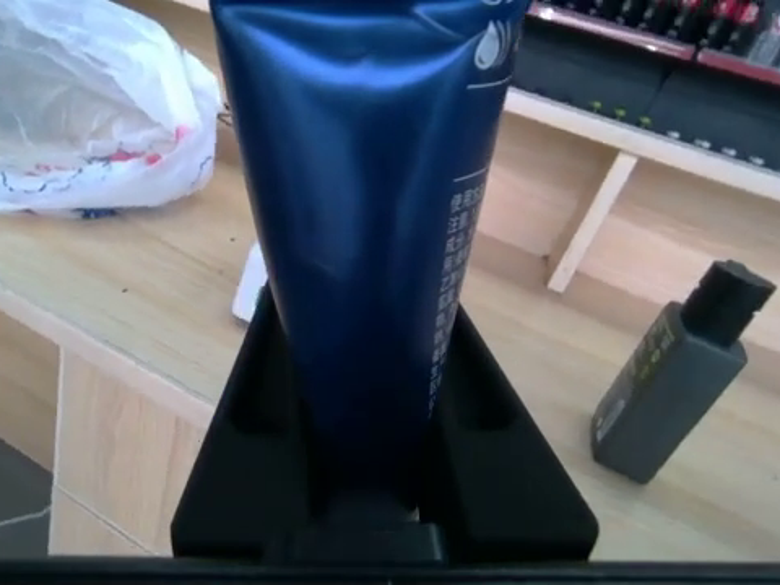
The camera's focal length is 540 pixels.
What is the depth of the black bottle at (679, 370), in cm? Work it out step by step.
Actual span ≈ 13.5 cm
Endpoints: (611, 467), (749, 273)
Span in the image = √((749 - 611)² + (467 - 273)²) = 238 px
Depth = focal length · actual span / span in the image = 540 · 13.5 / 238 = 30.6 cm
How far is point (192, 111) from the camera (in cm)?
53.5
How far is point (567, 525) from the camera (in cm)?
6.4
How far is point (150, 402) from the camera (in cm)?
31.5
